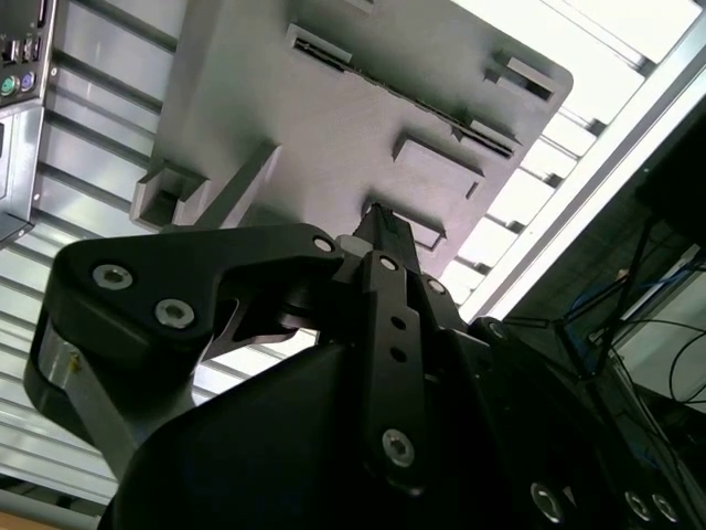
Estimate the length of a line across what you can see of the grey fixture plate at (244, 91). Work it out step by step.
Real size: about 21.9 cm
Edge pixels: (174, 66), (521, 158)
Size in the image = sqrt((521 - 174)^2 + (158 - 66)^2) = 359 px
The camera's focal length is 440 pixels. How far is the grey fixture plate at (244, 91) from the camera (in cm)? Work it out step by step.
Distance = focal length * real size / size in the image = 440 * 21.9 / 359 = 26.8 cm
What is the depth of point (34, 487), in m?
0.886
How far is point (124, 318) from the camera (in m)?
0.068
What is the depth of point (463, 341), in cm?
10.0
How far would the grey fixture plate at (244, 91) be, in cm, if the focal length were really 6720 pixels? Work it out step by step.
Distance = focal length * real size / size in the image = 6720 * 21.9 / 359 = 409.9 cm
